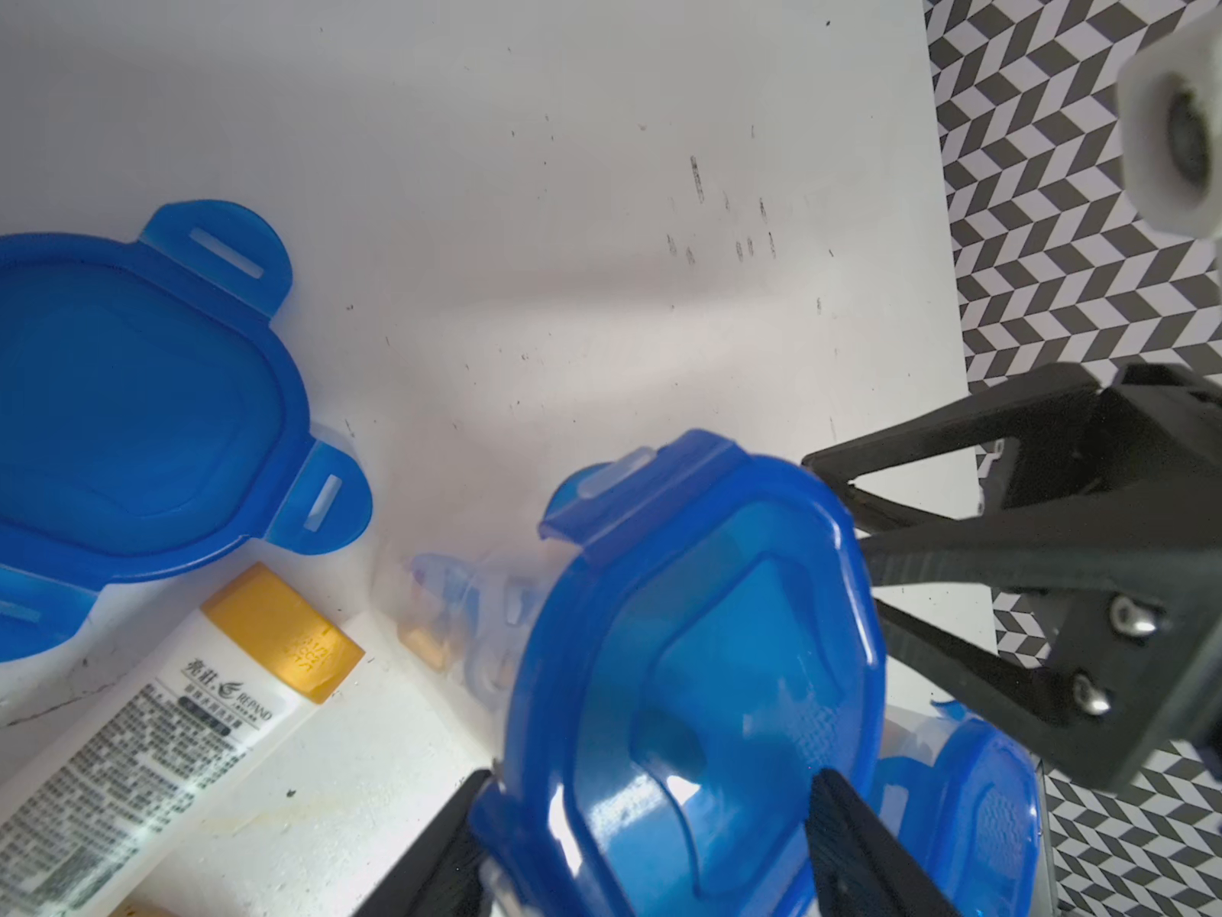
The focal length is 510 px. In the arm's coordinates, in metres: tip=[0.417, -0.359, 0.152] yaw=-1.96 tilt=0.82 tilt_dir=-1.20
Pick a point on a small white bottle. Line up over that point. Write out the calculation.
Small white bottle: pixel (59, 845)
Going straight down, the gripper lands at: (428, 650)
Offset right in the picture ≈ -0.091 m
Offset up in the picture ≈ -0.030 m
Picture right, in the arm's axes = (cos(yaw), sin(yaw)) = (cos(-1.96), sin(-1.96)) = (-0.379, -0.925)
Picture up, in the arm's axes = (-sin(yaw), cos(yaw)) = (0.925, -0.379)
Move = offset right × picture right + offset up × picture up = -0.091 × (-0.379, -0.925) + (-0.030) × (0.925, -0.379) = (0.007, 0.096) m
Target = tip + move = (0.417, -0.359) + (0.007, 0.096) = (0.424, -0.263) m
Length of the move = √(0.007² + 0.096²) = 0.096 m
Lined up before the move (within 0.02 m)? 0.096 ≥ 0.02, so no
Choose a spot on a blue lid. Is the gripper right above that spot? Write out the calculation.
Blue lid: pixel (85, 441)
Going straight down, the gripper lands at: (428, 650)
Offset right in the picture ≈ -0.092 m
Offset up in the picture ≈ 0.066 m
Picture right, in the arm's axes = (cos(yaw), sin(yaw)) = (cos(-1.96), sin(-1.96)) = (-0.379, -0.925)
Picture up, in the arm's axes = (-sin(yaw), cos(yaw)) = (0.925, -0.379)
Move = offset right × picture right + offset up × picture up = -0.092 × (-0.379, -0.925) + 0.066 × (0.925, -0.379) = (0.096, 0.060) m
Target = tip + move = (0.417, -0.359) + (0.096, 0.060) = (0.513, -0.299) m
Length of the move = √(0.096² + 0.060²) = 0.113 m
Lined up (within 0.02 m)? 0.113 ≥ 0.02, so no
